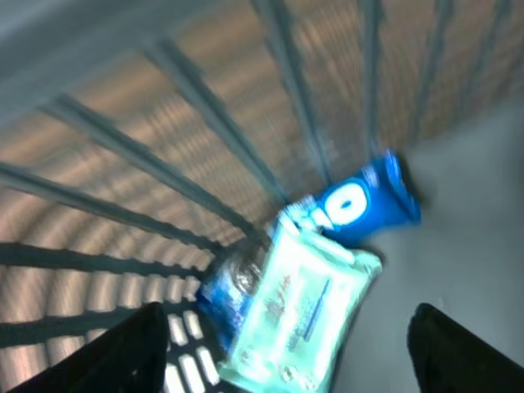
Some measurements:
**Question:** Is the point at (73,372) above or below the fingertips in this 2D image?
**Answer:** below

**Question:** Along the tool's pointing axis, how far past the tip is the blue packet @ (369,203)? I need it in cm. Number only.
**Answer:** 15.9

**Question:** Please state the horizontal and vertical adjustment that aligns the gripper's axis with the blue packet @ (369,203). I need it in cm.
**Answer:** 6.1 to the right; 4.6 down

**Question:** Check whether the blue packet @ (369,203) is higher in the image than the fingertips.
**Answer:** yes

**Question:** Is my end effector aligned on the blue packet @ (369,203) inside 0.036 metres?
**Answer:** no

